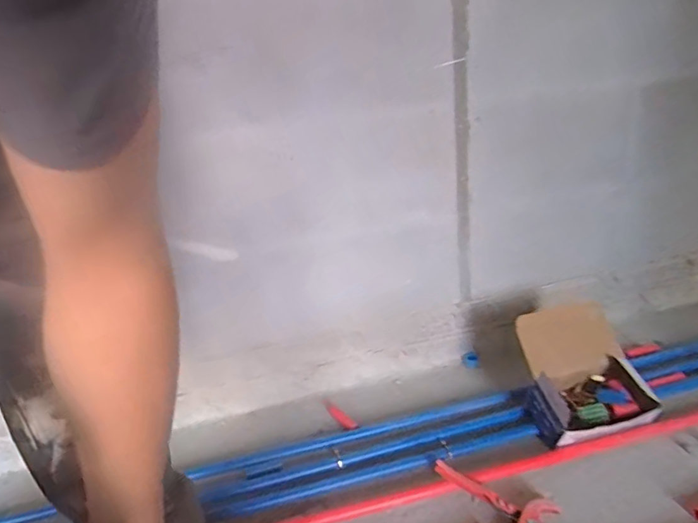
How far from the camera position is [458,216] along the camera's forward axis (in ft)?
3.090

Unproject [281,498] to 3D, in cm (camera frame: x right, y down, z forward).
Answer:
(-11.2, 39.0, 77.9)

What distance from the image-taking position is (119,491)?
1.098ft

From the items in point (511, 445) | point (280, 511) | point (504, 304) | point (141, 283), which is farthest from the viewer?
point (504, 304)

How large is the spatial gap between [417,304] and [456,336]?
0.437ft

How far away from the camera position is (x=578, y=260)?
1203 mm

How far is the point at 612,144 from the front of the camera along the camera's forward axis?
1.024 metres

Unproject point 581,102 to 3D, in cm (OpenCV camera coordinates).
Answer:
(51.3, -35.1, 106.5)

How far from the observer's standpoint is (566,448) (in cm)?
81.1

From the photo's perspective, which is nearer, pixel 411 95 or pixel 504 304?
pixel 411 95

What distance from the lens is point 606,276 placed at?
113.4 cm

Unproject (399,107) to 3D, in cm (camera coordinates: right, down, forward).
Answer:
(10.1, -30.8, 95.1)

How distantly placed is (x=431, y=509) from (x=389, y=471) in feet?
0.320

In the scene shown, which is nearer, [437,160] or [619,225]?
[437,160]

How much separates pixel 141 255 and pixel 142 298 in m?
0.031

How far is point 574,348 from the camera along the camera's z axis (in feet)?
2.985

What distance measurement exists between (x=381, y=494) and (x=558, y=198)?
32.83 inches

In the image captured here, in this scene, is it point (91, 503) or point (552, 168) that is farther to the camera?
point (552, 168)

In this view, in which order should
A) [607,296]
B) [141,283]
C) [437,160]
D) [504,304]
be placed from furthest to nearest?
1. [607,296]
2. [504,304]
3. [437,160]
4. [141,283]

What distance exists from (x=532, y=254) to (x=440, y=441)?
63.7 cm

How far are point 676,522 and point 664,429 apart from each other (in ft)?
0.625

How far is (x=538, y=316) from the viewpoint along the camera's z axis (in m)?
0.950

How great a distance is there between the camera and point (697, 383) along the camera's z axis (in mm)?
935
